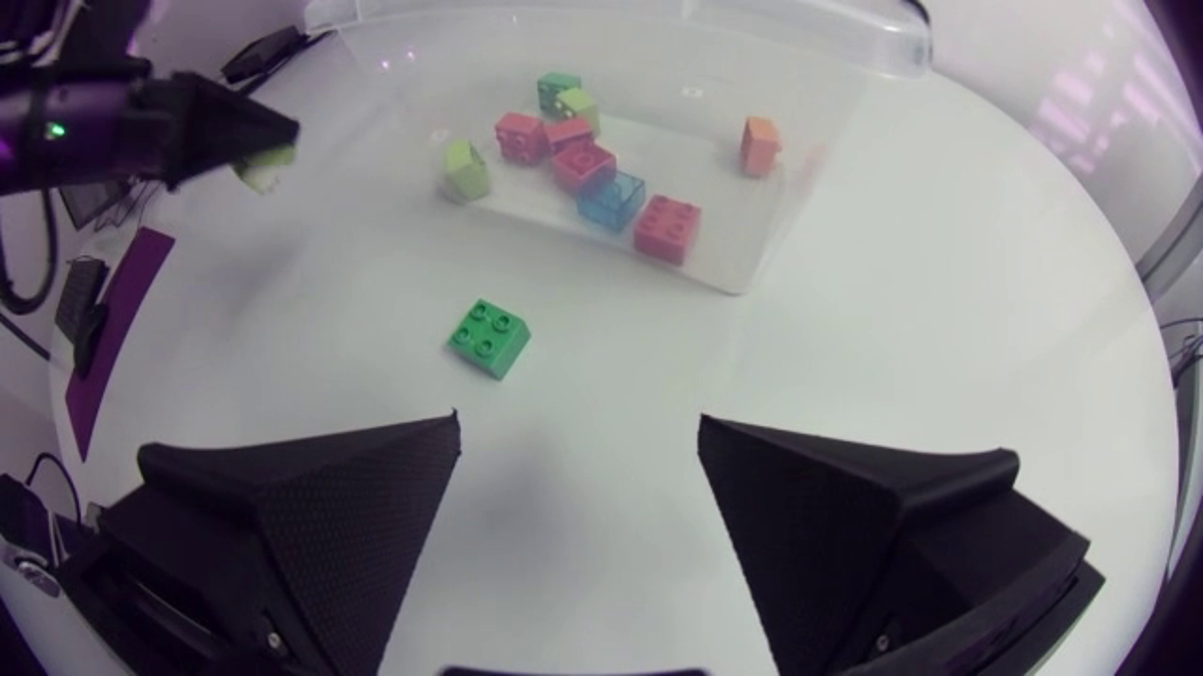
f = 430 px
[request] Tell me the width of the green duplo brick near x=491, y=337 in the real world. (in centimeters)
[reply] 3.5
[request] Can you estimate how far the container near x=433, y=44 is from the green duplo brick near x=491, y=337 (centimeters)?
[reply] 15.1
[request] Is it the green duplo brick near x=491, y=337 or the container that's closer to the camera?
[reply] container
